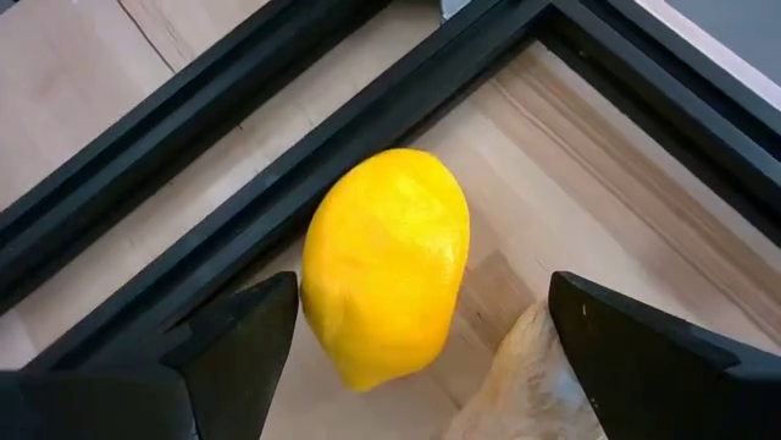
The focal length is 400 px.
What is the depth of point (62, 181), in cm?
14.0
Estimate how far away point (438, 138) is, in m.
0.150
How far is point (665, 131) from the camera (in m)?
0.137
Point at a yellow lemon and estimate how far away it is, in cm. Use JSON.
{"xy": [386, 246], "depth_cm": 10.1}
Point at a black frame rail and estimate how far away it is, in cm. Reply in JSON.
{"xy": [120, 169], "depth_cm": 13.9}
